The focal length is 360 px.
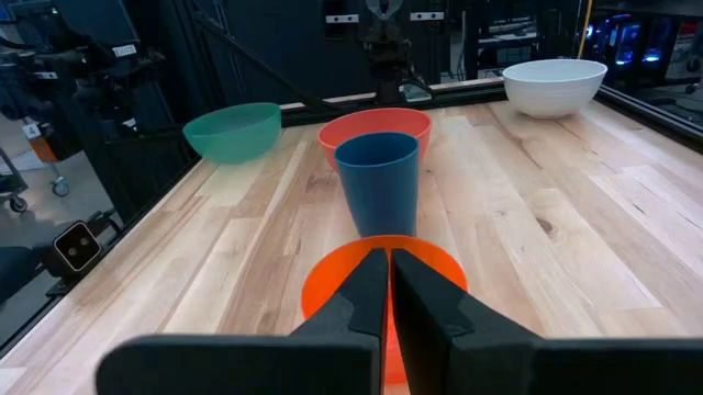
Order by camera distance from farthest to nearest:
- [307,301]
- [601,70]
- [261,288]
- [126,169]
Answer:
[126,169] → [601,70] → [261,288] → [307,301]

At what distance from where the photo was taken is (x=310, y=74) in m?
1.485

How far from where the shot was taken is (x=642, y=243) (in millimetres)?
316

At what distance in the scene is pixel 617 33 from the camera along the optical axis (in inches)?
127.29

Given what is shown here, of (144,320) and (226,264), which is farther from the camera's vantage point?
(226,264)

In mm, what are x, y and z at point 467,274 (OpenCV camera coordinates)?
(101, 66, 315)

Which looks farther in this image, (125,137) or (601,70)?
(125,137)

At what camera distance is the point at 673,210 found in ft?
1.140

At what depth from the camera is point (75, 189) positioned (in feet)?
10.758

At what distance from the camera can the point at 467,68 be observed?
8.829 feet

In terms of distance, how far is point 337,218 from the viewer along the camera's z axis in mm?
423

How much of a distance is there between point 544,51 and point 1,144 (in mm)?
4588

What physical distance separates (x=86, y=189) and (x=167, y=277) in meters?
3.650

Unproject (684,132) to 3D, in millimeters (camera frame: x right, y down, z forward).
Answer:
(427, -88, 454)

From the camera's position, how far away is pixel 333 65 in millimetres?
1452

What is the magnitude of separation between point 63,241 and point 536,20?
2909 mm

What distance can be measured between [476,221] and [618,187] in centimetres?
17.0

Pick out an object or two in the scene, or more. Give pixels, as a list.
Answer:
- orange bowl (328, 286)
